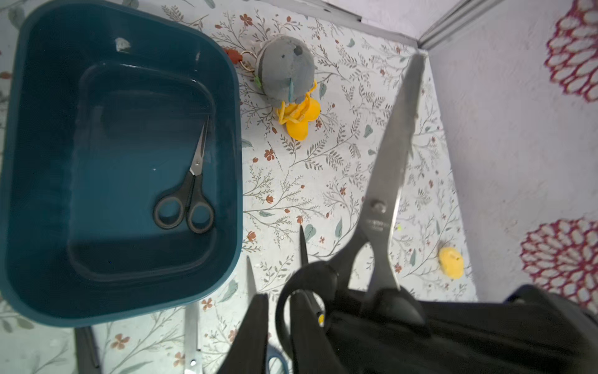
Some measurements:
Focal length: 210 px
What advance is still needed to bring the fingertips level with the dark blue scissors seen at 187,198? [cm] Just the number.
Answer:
14.6
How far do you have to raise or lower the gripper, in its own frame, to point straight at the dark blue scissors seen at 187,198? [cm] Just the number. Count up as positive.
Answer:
-3.3
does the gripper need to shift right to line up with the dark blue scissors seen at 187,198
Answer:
no
